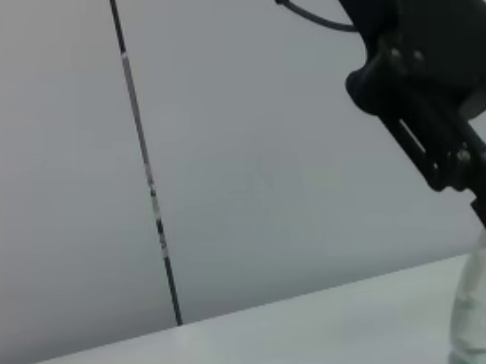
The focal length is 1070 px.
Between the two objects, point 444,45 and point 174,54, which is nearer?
point 444,45

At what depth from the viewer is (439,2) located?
0.389 m

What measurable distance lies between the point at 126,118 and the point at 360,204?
0.205 meters

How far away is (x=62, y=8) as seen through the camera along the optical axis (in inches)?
32.20

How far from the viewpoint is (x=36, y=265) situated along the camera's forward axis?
0.842 metres

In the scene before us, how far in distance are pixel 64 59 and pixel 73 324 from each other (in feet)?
0.672

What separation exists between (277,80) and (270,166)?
69 millimetres

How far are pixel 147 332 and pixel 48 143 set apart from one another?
0.172m

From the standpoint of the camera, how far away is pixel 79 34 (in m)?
0.823

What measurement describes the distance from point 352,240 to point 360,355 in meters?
0.197

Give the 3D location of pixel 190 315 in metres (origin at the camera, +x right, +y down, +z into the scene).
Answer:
(-0.042, 0.108, 0.880)

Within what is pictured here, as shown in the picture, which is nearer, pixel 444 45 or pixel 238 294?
pixel 444 45

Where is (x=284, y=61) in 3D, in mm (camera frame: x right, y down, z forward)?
(33, -96, 860)

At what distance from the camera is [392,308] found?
2.619 feet

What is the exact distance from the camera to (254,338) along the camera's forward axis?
2.597 feet

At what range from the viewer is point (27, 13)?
0.813 m

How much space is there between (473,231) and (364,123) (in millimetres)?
139

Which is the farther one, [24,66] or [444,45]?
[24,66]

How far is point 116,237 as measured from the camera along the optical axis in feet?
2.801

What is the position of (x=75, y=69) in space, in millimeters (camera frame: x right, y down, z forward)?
(-124, -83, 827)

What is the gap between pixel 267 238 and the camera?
34.75 inches
